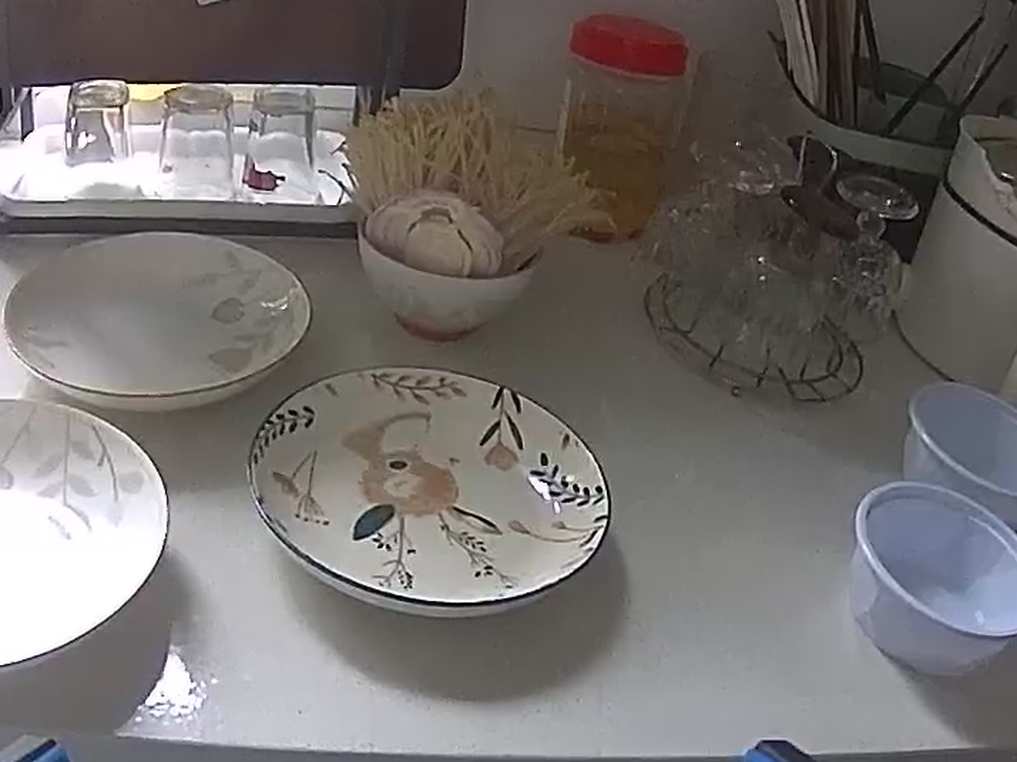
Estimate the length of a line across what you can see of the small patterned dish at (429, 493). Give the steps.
True size: about 18.4 cm
Edge pixels: (252, 492), (608, 492)
Apparent size = 608 - 252 = 356 px
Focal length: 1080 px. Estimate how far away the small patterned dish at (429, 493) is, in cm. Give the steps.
Distance = focal length * true size / apparent size = 1080 * 18.4 / 356 = 55.8 cm
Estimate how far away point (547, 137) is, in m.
0.880
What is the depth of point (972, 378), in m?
0.750
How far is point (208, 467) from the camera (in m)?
0.576
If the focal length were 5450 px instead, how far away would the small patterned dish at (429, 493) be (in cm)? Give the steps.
Distance = focal length * true size / apparent size = 5450 * 18.4 / 356 = 281.7 cm
